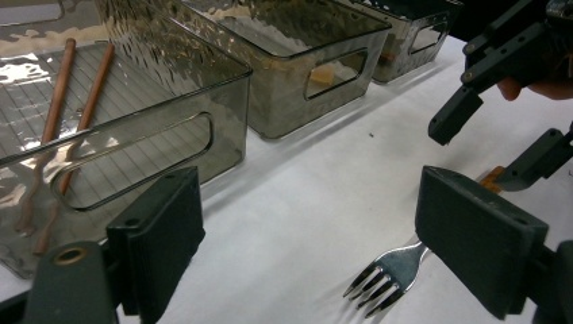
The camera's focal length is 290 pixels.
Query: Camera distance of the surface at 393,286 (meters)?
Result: 0.171m.
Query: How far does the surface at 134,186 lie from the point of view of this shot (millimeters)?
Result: 162mm, roughly.
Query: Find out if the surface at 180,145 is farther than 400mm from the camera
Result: no
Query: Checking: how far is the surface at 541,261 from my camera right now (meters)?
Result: Roughly 0.062m.
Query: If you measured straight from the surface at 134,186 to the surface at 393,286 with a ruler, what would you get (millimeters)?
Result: Best guess: 159mm.
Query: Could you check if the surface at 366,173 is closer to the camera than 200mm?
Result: no
